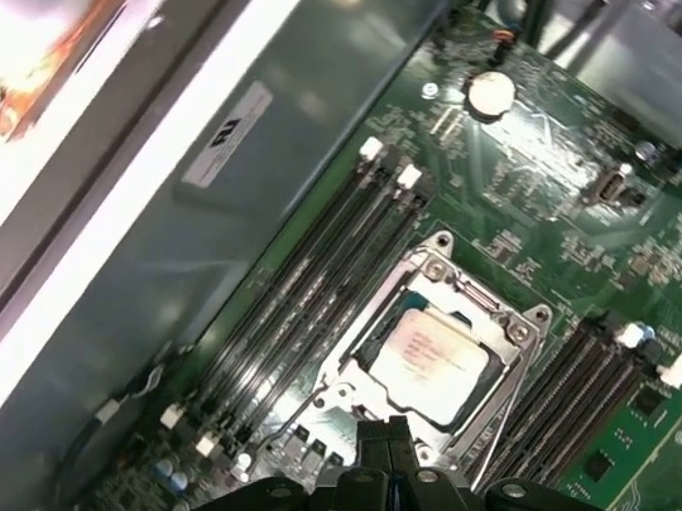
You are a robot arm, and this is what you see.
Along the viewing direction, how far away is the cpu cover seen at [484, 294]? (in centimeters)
22.2 cm
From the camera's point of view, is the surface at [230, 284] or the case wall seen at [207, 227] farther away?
the surface at [230, 284]
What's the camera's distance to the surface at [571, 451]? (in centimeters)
21.9 cm
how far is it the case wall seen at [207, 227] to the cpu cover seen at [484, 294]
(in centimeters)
12.7 cm
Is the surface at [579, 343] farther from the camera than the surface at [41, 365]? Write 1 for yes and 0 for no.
1
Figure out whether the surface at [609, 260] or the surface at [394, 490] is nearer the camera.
the surface at [394, 490]
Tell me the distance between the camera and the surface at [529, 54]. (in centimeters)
22.5 cm
